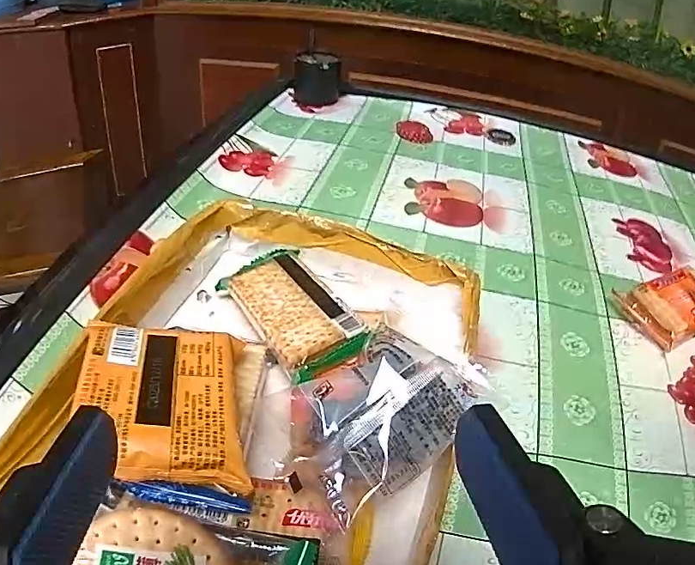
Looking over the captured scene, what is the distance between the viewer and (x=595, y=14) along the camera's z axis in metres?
1.13

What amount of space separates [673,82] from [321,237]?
1268 millimetres

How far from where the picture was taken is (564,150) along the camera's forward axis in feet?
1.96

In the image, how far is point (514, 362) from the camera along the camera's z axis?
327 mm

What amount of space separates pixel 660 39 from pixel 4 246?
1591 millimetres

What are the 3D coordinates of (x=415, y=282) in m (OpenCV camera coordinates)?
(0.045, 0.000, 0.348)

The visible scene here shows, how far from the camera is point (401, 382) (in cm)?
22.3

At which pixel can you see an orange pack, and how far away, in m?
(164,397), 0.207 m

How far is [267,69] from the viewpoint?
1.30 metres

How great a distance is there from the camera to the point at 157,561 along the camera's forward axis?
17.1 cm

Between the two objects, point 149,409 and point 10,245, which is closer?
point 149,409

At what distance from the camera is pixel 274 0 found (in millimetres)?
1218

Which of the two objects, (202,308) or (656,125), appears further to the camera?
(656,125)

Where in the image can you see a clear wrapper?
(389, 410)

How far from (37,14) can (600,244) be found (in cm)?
150.1

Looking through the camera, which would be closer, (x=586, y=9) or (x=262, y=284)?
(x=262, y=284)

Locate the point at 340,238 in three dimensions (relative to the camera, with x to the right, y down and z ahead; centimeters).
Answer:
(-0.5, -2.9, 35.2)

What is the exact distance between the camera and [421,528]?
21.7 cm

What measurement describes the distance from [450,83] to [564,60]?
0.30 meters

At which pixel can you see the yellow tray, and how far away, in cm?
[462,299], 32.5 cm
